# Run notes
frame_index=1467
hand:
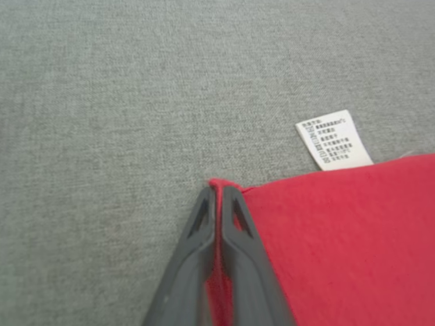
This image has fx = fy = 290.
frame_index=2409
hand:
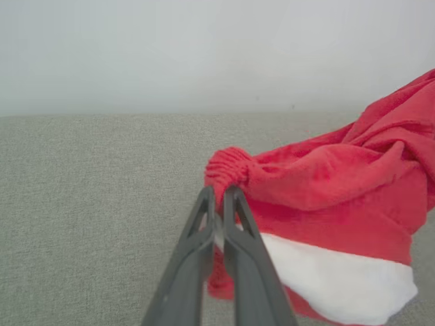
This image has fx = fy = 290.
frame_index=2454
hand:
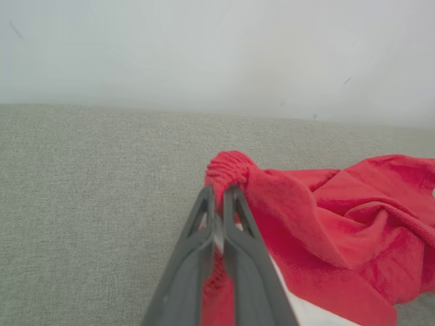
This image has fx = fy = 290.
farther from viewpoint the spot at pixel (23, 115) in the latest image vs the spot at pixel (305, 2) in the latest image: The spot at pixel (305, 2) in the latest image.
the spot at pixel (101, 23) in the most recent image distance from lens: 41.9cm.
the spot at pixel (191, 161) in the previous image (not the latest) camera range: 31.0cm.
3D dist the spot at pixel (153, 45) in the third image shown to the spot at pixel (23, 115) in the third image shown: 22.3cm.
